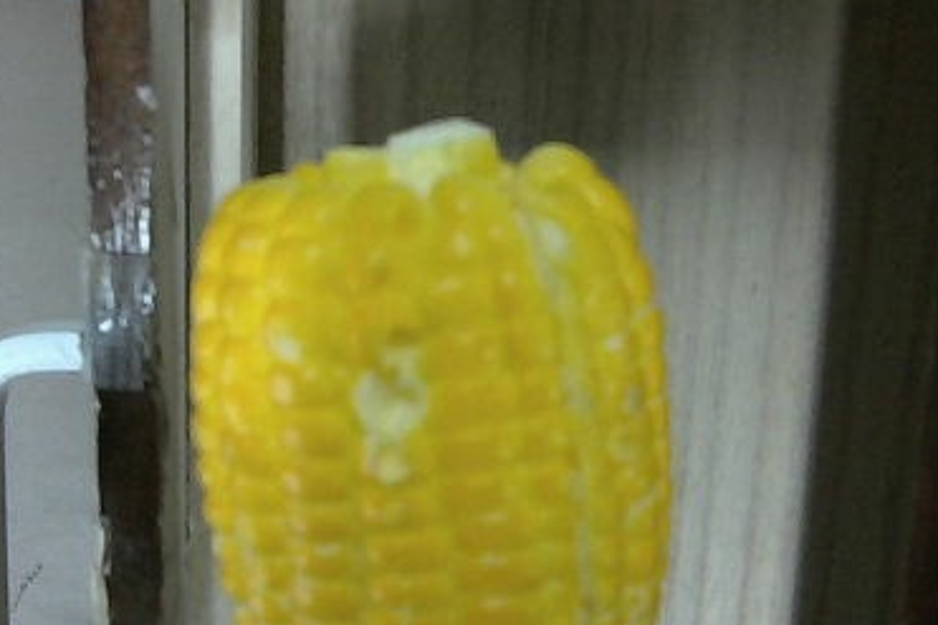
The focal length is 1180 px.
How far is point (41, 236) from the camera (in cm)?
37.5
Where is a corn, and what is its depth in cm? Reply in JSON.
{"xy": [428, 383], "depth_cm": 11.1}
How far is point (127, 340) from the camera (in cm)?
18.3
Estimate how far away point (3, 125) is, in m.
0.367
